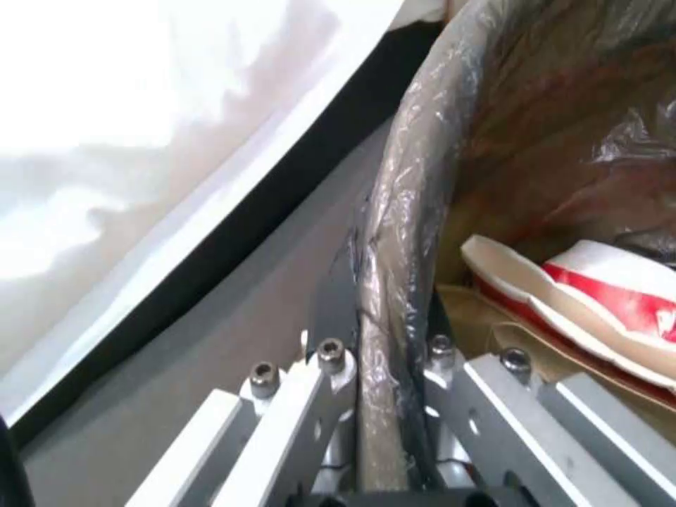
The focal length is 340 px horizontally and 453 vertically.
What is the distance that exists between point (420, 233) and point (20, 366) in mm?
368

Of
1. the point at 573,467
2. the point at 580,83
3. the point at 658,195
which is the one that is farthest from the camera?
the point at 658,195

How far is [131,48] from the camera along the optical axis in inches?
10.91

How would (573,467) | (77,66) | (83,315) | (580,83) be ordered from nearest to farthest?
1. (573,467)
2. (580,83)
3. (77,66)
4. (83,315)

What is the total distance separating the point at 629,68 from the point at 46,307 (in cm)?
42.4

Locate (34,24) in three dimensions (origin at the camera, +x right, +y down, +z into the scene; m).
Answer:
(-0.220, -0.127, 0.250)

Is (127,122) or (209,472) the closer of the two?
(209,472)

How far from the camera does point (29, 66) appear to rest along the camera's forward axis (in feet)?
0.828

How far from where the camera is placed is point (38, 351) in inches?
11.93

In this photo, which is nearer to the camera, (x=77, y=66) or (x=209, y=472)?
(x=209, y=472)

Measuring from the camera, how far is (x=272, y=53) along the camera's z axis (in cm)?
33.7

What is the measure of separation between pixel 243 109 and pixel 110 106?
11.2cm

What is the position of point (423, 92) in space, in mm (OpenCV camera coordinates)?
(29, -40, 112)

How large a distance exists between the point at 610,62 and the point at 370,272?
0.462 feet

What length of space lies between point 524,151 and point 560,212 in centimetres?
4.5

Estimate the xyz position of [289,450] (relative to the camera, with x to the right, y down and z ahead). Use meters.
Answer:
(-0.010, 0.031, 0.073)

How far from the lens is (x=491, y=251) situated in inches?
8.20

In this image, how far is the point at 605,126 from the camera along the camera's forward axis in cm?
17.8

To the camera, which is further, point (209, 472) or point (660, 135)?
point (660, 135)

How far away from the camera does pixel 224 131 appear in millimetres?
333

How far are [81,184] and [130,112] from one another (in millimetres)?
60

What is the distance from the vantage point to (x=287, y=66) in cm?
34.8

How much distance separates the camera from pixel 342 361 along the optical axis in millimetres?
100
